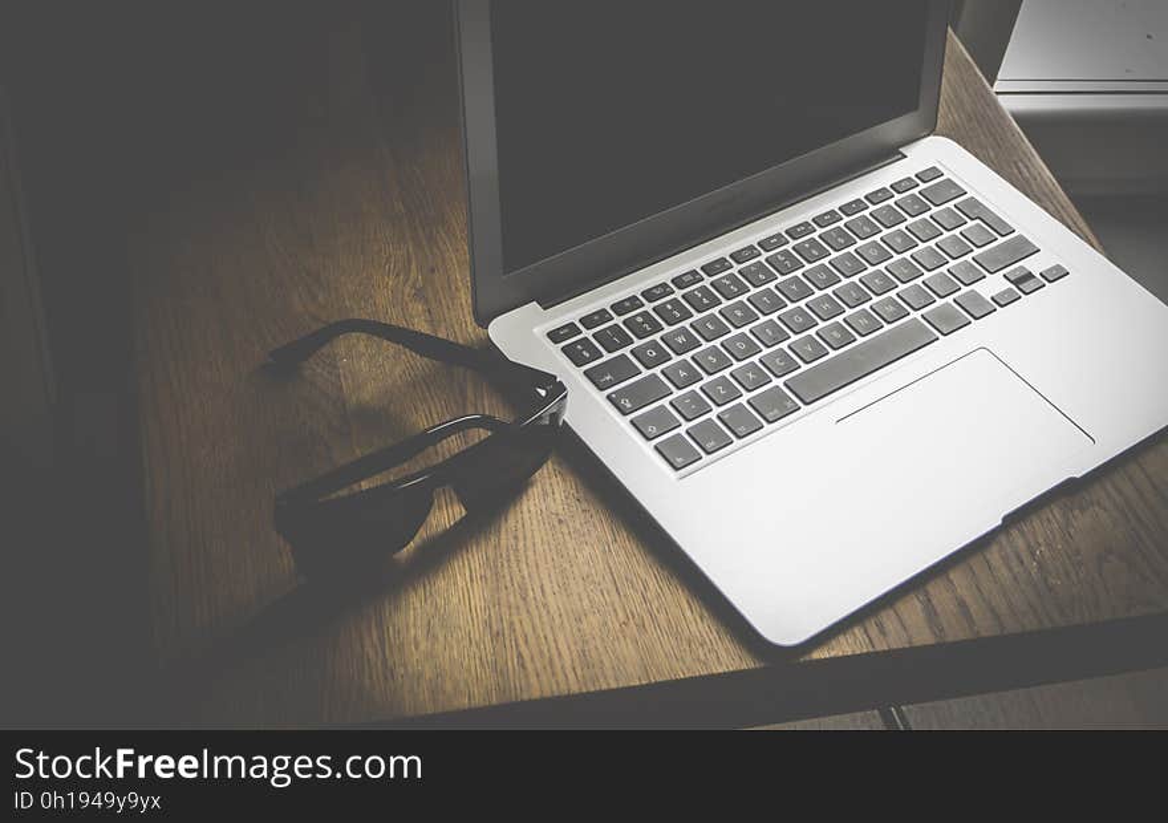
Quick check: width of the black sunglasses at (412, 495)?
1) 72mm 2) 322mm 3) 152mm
3
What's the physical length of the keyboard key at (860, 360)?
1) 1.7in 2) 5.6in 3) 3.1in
3
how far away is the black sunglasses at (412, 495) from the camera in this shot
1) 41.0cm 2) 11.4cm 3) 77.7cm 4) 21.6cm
3
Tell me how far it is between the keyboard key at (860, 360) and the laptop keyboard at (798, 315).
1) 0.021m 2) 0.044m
2
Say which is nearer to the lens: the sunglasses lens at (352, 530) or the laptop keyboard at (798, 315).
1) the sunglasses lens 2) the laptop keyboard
1
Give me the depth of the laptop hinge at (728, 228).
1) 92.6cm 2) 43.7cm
1
